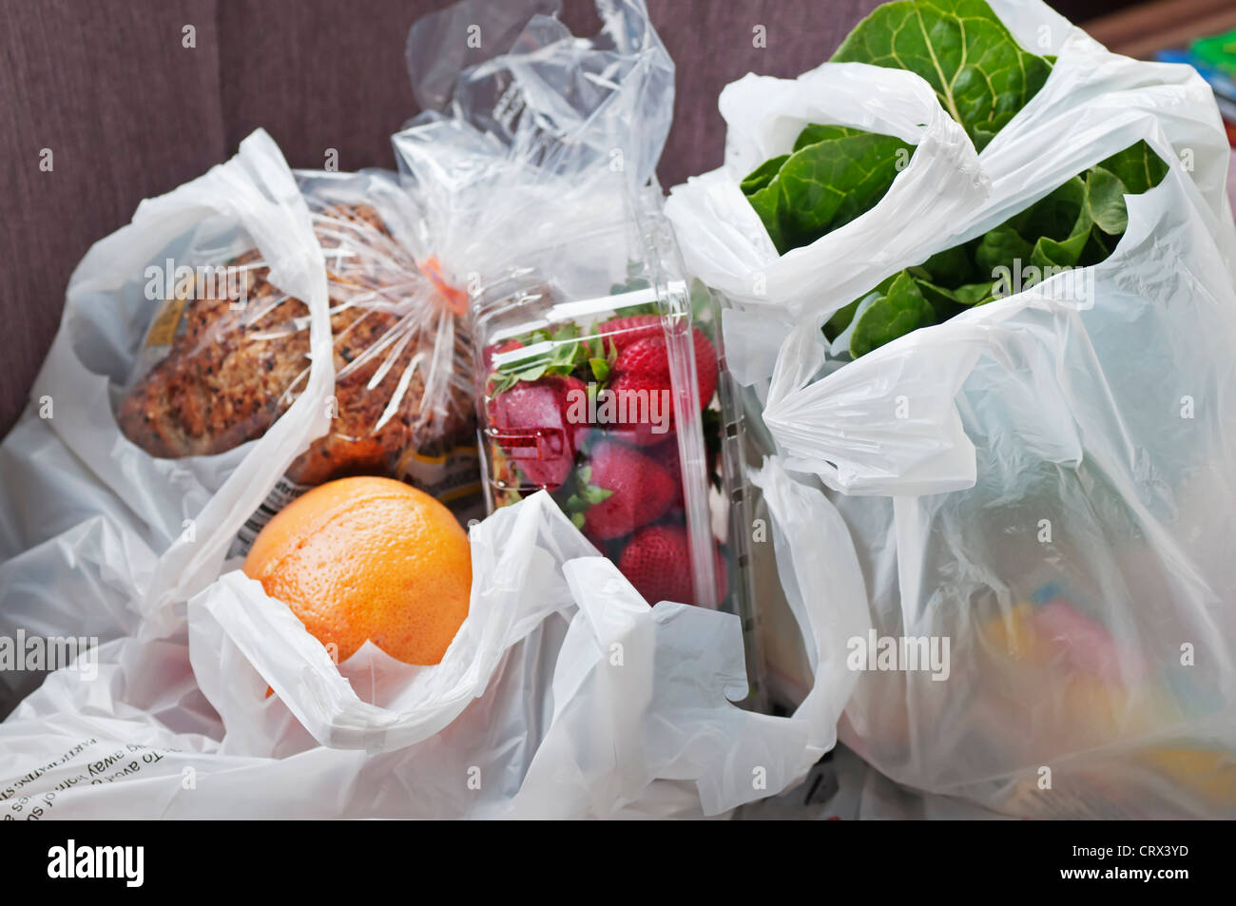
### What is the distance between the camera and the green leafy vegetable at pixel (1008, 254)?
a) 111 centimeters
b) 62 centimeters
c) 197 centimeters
b) 62 centimeters

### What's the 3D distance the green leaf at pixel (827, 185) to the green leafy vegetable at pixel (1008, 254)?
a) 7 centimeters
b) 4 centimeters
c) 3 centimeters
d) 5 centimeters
a) 7 centimeters

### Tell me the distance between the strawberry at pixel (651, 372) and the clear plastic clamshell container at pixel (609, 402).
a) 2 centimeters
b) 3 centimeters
a) 2 centimeters

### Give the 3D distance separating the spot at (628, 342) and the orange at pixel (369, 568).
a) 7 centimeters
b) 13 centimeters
b) 13 centimeters

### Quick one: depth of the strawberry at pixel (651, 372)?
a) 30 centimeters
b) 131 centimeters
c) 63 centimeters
c) 63 centimeters

